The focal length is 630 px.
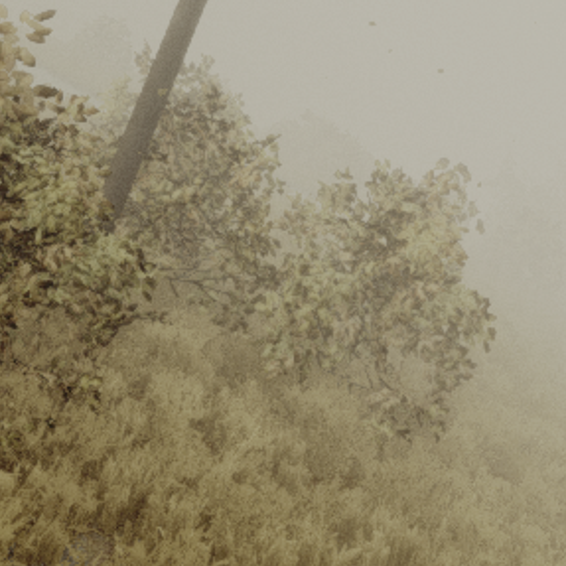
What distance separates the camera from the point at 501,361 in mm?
12814

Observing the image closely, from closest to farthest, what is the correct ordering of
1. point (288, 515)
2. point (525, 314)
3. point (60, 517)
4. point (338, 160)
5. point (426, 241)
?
point (60, 517)
point (288, 515)
point (426, 241)
point (525, 314)
point (338, 160)

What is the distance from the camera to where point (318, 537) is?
181 inches

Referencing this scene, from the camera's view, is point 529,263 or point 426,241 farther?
point 529,263

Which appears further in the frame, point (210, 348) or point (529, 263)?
point (529, 263)

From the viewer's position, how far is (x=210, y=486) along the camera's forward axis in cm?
451

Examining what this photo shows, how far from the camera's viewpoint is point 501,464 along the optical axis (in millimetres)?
8269

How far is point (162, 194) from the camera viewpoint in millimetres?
7150

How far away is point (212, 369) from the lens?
6.44 m

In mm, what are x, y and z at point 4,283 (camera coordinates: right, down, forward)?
(-1855, -34, 4552)

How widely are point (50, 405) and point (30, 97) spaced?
2.16m

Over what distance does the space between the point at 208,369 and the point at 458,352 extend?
119 inches

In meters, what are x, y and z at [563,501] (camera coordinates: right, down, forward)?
(3.39, 2.59, 7.53)

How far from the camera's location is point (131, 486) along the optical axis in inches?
183

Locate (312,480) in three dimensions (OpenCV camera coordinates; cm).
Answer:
(33, 185, 628)

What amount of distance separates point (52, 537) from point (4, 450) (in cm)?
81

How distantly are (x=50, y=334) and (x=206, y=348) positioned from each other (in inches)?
74.9

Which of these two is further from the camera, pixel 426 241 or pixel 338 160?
pixel 338 160

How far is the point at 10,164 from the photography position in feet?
14.7

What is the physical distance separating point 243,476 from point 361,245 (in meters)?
2.93

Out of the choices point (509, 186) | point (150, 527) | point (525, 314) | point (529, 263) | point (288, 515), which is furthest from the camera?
point (509, 186)

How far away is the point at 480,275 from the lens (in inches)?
961
